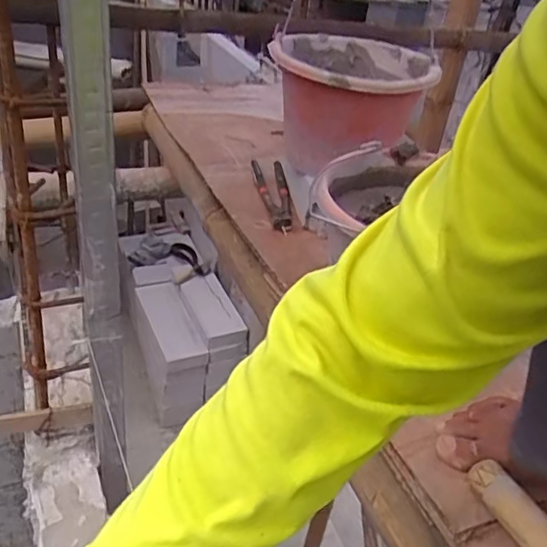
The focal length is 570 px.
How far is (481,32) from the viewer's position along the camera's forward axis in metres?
1.063

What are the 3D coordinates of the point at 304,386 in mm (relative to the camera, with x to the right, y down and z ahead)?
(15, 56, 282)

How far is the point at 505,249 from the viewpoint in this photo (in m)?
0.236

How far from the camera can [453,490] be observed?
0.506 metres

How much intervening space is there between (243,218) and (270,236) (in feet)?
0.193

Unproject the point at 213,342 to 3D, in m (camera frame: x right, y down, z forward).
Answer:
(-0.273, 0.314, 2.605)

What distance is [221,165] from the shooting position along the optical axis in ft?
3.157

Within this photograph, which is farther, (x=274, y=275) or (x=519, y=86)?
(x=274, y=275)

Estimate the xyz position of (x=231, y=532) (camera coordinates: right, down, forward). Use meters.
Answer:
(-0.021, 0.129, 0.285)

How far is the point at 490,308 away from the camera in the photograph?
24.9cm

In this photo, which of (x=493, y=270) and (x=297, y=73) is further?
(x=297, y=73)

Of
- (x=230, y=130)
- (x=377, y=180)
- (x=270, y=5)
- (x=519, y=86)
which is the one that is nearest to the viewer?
(x=519, y=86)

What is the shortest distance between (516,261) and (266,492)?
6.31 inches

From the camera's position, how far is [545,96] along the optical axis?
0.218m

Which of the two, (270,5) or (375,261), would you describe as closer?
(375,261)

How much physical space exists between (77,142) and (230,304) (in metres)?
2.312

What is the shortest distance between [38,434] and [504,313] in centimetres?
63.7

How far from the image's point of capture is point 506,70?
240mm

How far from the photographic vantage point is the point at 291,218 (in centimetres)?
83.1

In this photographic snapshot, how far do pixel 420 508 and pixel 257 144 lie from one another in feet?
2.404

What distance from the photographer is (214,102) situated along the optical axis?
3.917ft

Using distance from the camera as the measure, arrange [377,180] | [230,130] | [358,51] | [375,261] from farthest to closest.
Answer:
[230,130] → [358,51] → [377,180] → [375,261]

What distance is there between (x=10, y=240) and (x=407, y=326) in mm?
568
